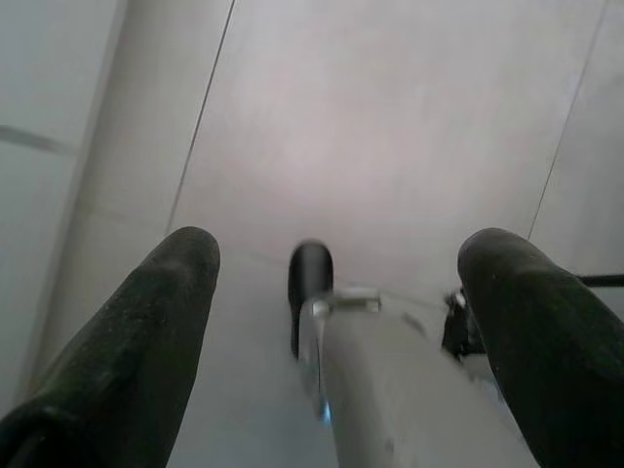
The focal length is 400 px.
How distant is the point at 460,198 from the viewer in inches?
25.66

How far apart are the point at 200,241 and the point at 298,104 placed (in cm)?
55.2

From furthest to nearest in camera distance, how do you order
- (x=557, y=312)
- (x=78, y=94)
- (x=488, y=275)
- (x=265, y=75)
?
(x=265, y=75), (x=78, y=94), (x=488, y=275), (x=557, y=312)

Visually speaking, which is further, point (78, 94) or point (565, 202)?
point (565, 202)

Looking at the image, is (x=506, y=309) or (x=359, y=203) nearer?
(x=506, y=309)

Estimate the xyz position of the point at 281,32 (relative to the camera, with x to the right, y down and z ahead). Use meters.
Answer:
(-0.052, -0.306, 0.602)

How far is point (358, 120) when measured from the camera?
62.2 centimetres

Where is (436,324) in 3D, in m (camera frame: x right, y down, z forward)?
(0.203, 0.153, 0.668)

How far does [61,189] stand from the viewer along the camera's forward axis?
19.73 inches

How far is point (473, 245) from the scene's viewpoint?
101mm

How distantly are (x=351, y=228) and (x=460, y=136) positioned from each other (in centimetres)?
23.1

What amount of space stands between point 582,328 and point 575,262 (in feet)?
2.432

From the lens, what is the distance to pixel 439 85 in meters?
0.629

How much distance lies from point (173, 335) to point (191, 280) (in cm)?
1.5

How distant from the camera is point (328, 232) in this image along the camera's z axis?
640 mm

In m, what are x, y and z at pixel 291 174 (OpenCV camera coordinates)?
(-0.038, -0.093, 0.626)

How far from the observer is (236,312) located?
64.9 centimetres

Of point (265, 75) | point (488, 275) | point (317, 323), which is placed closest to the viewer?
point (488, 275)

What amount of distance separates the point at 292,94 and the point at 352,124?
0.342 feet

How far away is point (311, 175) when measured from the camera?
629 mm

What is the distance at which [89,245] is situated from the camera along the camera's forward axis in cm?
62.3

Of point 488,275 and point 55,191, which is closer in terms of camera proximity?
point 488,275

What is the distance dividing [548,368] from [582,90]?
759 millimetres
